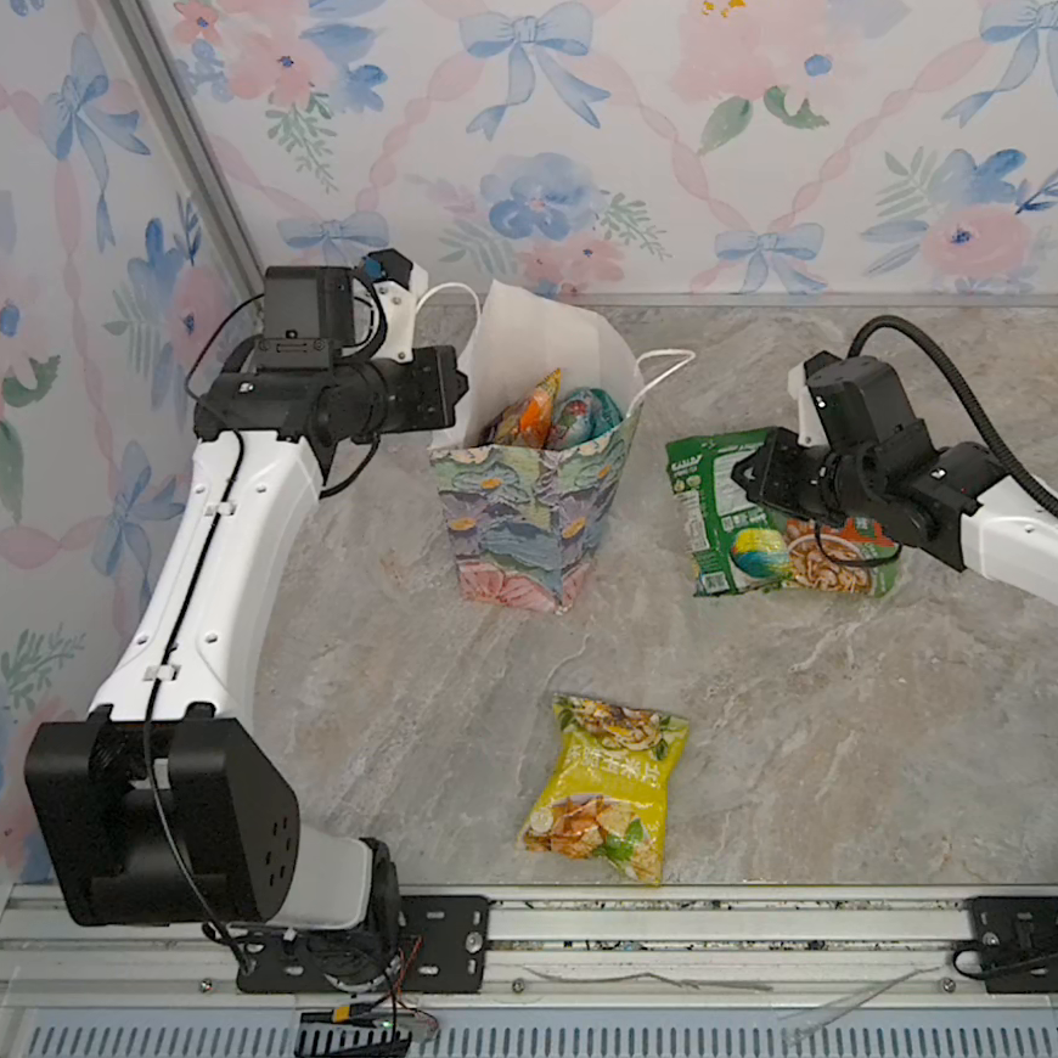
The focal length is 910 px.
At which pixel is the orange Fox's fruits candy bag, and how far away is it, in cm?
(529, 421), 88.6 cm
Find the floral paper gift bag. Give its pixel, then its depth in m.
(532, 527), 0.839 m
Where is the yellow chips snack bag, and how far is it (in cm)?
(605, 792), 80.1 cm
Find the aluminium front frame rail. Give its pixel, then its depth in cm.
(583, 981), 74.2 cm
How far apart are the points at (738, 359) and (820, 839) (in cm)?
57.6
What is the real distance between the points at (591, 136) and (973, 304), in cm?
56.8
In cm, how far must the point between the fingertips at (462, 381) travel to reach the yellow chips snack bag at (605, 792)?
38.6
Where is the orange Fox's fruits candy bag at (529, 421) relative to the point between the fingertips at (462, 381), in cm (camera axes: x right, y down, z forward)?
5.3, 3.8, 6.3
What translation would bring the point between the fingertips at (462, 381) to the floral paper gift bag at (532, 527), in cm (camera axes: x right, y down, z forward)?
6.1, 13.5, 1.6
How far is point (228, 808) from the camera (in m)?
0.41
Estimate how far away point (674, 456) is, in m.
0.94
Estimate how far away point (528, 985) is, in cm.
74.2
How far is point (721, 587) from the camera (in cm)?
87.6
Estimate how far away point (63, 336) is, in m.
0.86
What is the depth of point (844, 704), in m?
0.89
